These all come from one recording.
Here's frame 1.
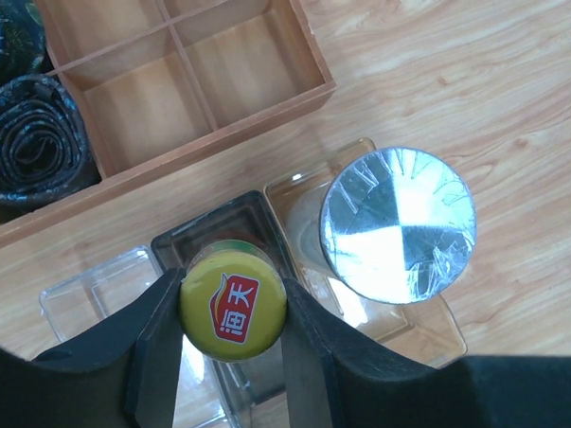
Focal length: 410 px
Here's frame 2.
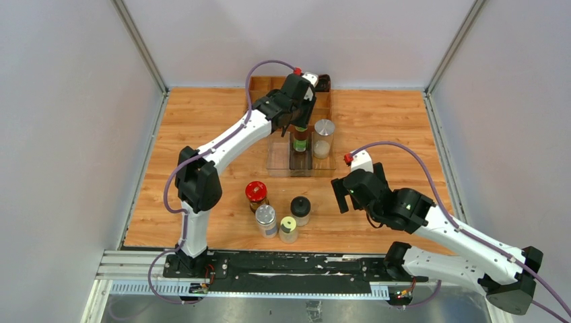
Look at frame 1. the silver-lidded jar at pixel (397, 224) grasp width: 0.07 m
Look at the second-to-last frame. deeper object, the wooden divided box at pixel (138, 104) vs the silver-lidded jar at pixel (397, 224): the wooden divided box
